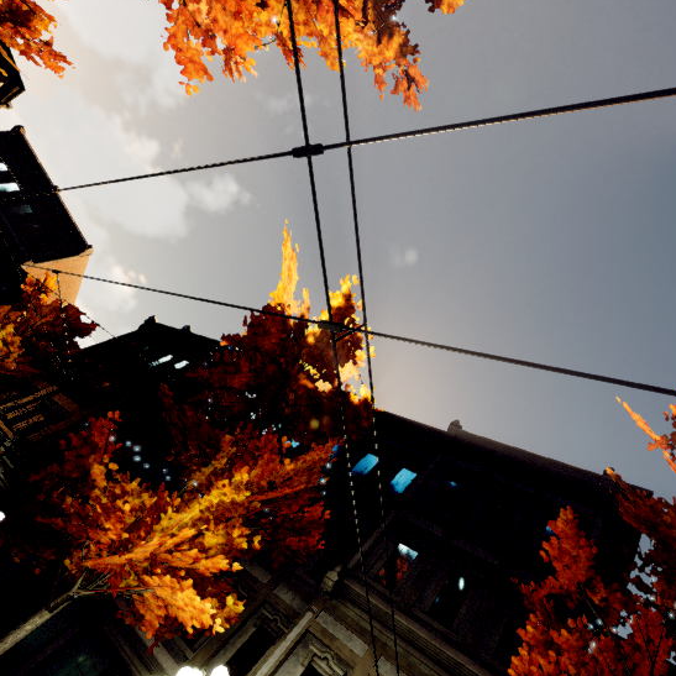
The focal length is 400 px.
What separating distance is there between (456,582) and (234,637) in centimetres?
573

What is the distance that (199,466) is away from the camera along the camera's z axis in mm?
7720

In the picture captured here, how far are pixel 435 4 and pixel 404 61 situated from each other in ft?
8.43

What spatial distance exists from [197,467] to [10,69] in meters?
36.6

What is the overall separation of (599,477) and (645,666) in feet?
27.0

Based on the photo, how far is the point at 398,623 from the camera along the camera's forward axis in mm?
8737

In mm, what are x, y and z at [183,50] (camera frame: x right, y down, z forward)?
(-2622, -4905, 7096)

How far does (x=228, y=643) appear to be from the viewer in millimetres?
9528

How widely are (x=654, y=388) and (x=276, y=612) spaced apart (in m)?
11.1

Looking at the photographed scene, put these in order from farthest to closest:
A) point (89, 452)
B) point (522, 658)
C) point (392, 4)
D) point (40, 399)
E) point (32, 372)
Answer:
1. point (32, 372)
2. point (40, 399)
3. point (392, 4)
4. point (89, 452)
5. point (522, 658)

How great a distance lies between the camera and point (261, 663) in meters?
8.58

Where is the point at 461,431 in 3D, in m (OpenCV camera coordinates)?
(4.56, 3.48, 14.20)

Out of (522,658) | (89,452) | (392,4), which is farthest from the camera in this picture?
(392,4)

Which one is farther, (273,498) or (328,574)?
(328,574)

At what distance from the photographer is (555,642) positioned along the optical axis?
4.01m

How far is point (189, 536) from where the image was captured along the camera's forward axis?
6.85m

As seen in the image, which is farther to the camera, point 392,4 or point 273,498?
point 392,4

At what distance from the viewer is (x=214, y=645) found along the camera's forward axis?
9.34 m

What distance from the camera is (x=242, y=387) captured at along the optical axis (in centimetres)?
944

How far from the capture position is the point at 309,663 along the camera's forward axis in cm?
859

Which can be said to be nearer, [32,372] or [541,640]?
[541,640]

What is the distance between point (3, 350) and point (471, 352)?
87.9 feet

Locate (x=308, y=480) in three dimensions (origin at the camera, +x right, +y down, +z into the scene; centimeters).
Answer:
(-67, 332, 911)
